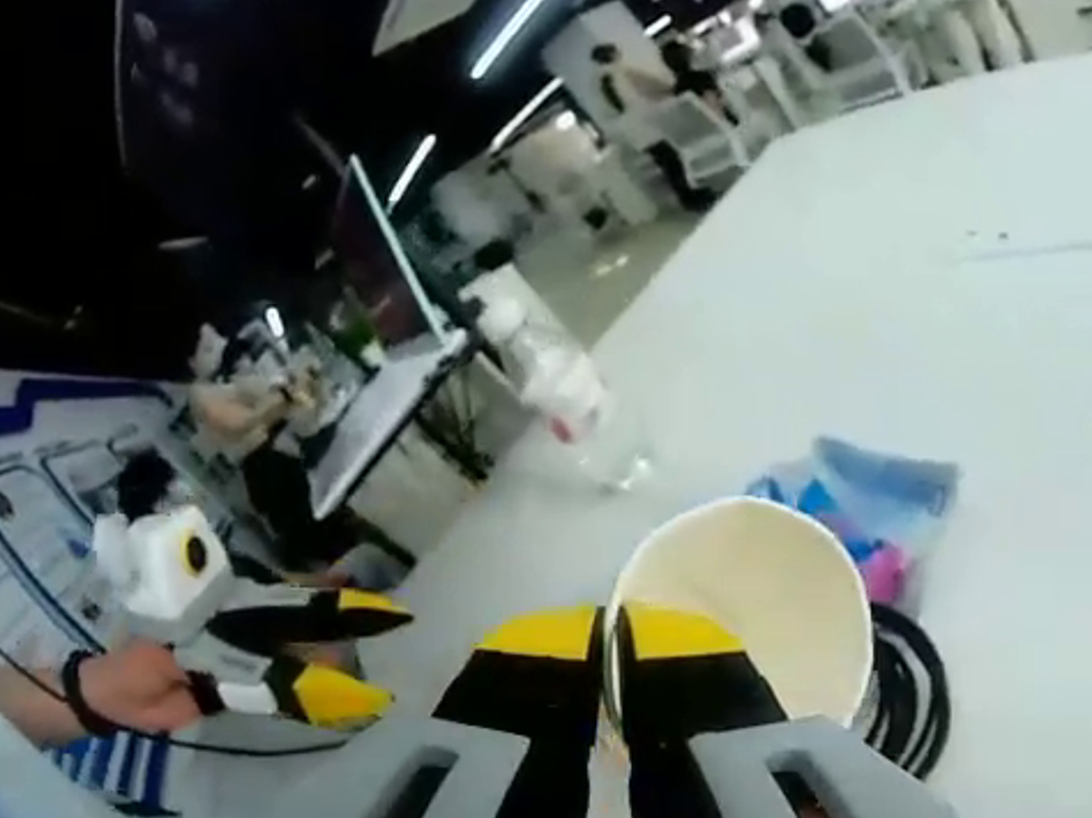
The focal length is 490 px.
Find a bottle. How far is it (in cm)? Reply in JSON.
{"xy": [558, 381], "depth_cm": 34.5}
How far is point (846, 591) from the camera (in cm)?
10.6
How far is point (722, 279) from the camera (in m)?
0.583
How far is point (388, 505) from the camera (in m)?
1.668
